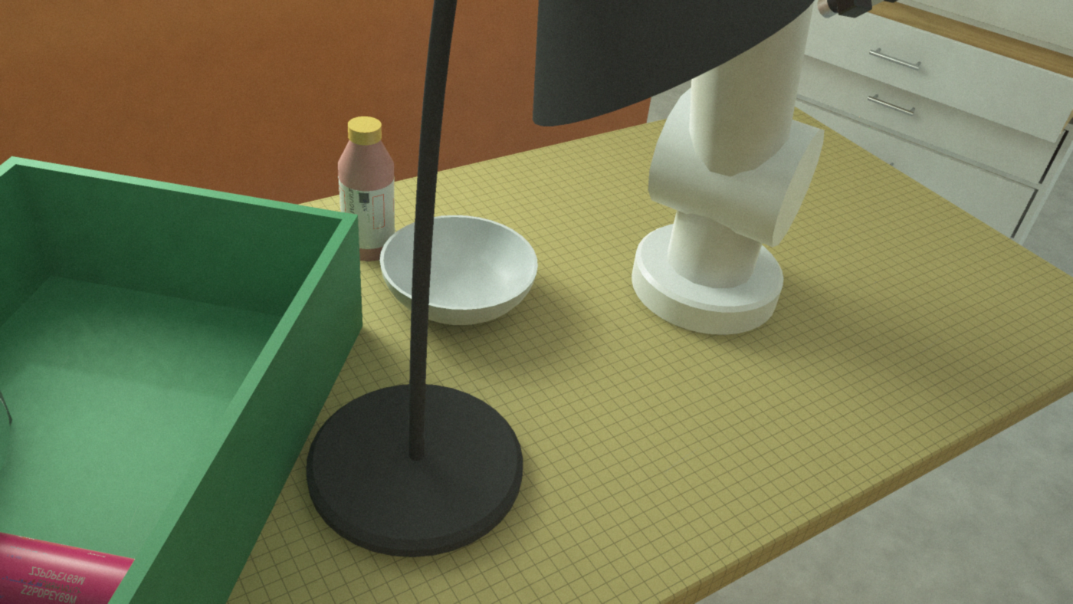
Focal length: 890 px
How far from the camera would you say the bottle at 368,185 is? approx. 32.5 in
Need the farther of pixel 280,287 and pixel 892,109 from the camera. pixel 892,109
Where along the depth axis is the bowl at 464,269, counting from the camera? approx. 34.5 in
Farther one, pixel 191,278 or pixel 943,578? pixel 943,578
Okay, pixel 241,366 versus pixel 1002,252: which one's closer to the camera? pixel 241,366
